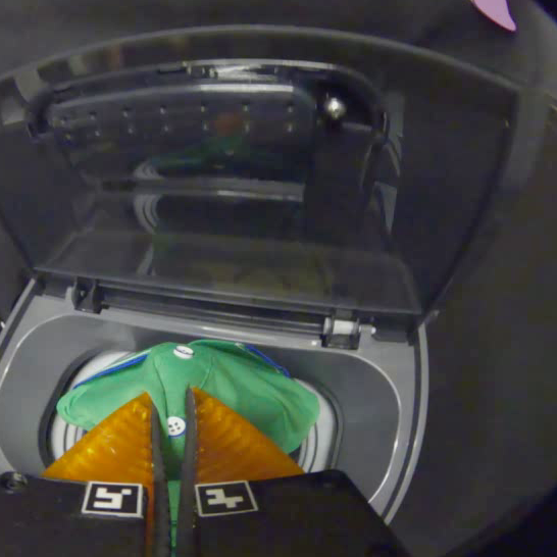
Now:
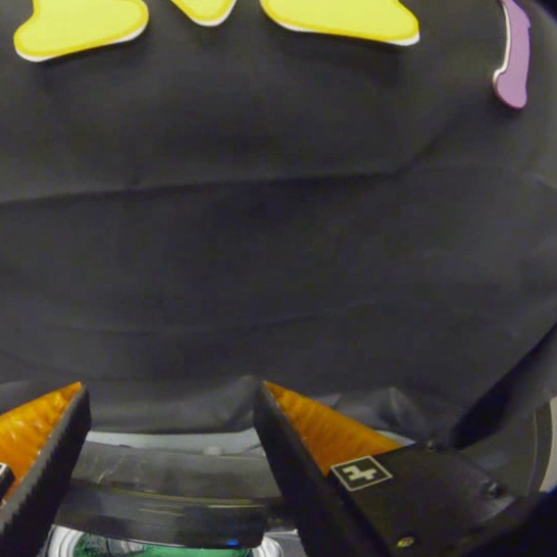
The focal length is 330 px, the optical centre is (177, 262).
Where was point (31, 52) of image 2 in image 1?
out of view
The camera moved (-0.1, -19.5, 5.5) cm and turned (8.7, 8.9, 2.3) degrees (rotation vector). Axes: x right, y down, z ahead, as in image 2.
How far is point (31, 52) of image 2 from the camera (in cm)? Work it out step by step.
In image 1: out of view, so can't triangulate
Depth: about 21.5 cm
